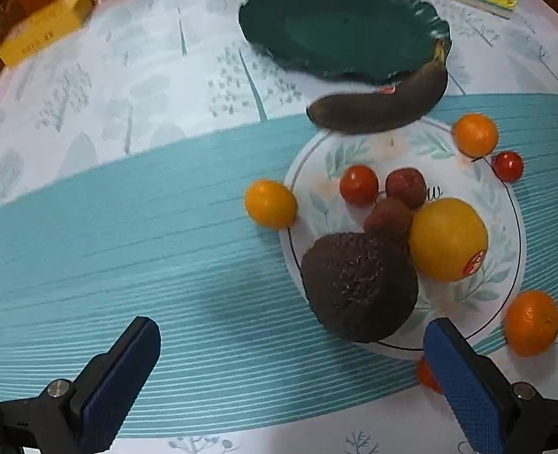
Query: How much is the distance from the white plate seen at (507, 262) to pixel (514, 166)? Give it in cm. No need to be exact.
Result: About 8cm.
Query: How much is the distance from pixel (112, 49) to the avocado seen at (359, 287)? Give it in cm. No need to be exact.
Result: About 42cm.
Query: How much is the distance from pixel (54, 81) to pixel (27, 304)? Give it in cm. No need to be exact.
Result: About 31cm.
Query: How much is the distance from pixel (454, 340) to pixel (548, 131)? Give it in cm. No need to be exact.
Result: About 32cm.
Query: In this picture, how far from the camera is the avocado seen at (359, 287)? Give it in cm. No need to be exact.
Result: 15cm, roughly.
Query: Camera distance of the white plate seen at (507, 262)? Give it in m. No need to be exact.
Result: I'd say 0.20m.
